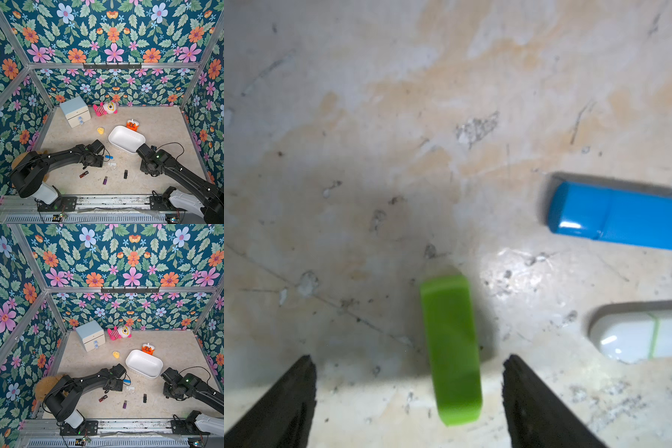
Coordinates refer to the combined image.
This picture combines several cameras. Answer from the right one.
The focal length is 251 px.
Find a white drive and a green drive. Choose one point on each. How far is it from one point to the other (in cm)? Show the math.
White drive: at (666, 336), depth ≈ 9.5 cm
Green drive: at (452, 348), depth ≈ 8.6 cm
Gap in the image plane ≈ 8.3 cm
Depth gap = 9.5 − 8.6 = 0.9 cm
Straight-line distance = √(gap in the image plane² + depth gap²) = √(8.3² + 0.9²) = 8.3 cm
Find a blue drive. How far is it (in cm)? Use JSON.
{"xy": [628, 219], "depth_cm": 8.3}
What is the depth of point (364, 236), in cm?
8.8
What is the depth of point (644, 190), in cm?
8.9
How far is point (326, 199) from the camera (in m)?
0.09
